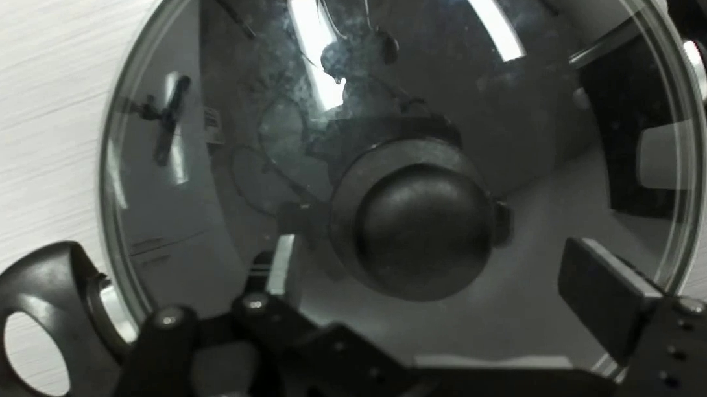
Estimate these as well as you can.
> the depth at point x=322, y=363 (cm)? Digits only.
8.8
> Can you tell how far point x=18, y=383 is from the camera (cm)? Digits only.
21.5
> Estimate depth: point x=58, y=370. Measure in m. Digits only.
0.338
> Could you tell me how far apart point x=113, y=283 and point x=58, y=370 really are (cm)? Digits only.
18.9
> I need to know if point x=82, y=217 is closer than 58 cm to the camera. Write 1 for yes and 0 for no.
1
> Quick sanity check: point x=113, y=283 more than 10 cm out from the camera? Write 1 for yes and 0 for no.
1
